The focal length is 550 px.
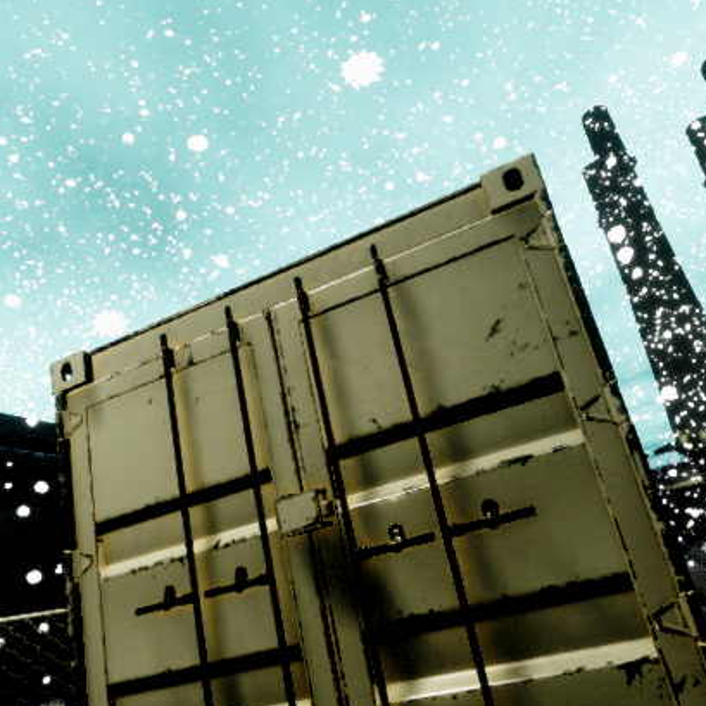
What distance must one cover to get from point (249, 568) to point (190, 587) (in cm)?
26

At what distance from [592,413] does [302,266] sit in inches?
55.2

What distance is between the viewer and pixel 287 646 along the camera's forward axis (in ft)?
6.81

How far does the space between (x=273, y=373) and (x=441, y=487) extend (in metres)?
0.90

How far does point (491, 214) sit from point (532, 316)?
0.47 metres

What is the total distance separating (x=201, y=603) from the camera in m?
2.28

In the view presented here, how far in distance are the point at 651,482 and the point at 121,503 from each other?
226cm

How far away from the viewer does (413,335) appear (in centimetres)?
225

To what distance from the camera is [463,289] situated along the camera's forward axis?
7.28 ft

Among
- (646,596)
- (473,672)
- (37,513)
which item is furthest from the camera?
(37,513)

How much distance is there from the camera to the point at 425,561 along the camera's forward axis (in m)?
1.96

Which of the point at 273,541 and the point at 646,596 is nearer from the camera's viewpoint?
the point at 646,596

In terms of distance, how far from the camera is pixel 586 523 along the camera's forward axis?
178cm

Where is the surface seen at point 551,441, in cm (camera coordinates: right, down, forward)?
(72, 32, 193)

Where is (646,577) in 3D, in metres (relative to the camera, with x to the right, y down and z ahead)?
(0.94, 0.72, 1.65)

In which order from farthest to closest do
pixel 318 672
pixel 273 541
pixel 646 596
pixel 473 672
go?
pixel 273 541 → pixel 318 672 → pixel 473 672 → pixel 646 596

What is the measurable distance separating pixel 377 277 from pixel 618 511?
1.28 meters

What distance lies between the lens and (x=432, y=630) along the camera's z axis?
190cm

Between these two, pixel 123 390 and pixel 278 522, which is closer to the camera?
pixel 278 522

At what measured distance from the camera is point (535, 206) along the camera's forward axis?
86.0 inches

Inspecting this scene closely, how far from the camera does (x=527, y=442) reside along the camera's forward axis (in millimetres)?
1969

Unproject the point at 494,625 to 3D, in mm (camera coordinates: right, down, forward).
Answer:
(499, 960, 1827)

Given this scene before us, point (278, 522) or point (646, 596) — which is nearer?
point (646, 596)
